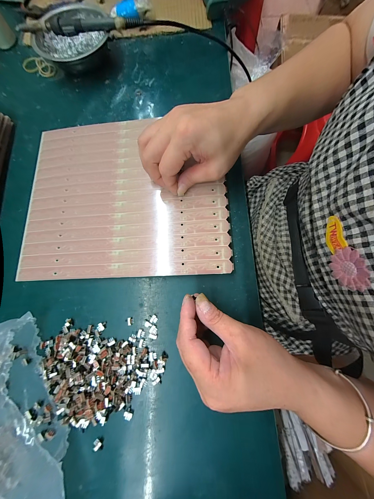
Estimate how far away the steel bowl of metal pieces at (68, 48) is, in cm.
29.9
